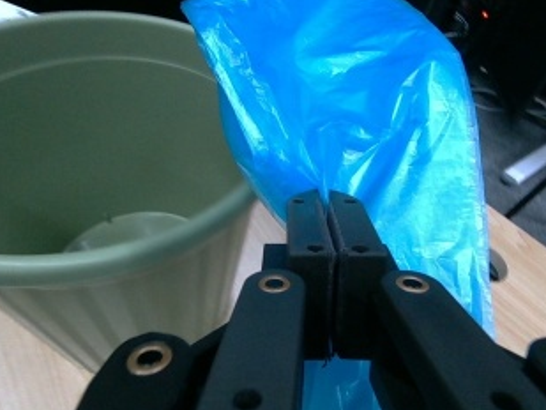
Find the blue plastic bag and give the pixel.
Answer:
[350, 108]

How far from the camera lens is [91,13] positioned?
259mm

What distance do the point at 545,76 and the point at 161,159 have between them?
1.587 meters

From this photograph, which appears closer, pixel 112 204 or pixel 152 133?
pixel 152 133

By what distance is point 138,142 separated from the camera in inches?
12.28

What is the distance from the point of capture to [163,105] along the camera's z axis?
0.965 feet

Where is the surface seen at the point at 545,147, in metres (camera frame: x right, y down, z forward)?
(1.150, -0.243, 1.585)

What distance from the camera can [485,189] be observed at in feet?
4.668

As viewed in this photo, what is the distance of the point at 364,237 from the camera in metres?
0.084

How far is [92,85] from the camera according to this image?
27.8 cm

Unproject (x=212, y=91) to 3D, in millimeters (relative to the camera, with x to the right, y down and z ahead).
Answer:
(-43, -82, 278)

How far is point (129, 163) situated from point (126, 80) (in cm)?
7.0

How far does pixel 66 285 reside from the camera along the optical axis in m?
0.151

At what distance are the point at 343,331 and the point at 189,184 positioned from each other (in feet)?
0.869

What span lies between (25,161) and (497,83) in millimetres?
1933

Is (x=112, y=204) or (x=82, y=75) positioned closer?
(x=82, y=75)

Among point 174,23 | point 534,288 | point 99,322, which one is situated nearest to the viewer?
point 99,322

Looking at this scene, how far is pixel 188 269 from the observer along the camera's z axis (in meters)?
0.186
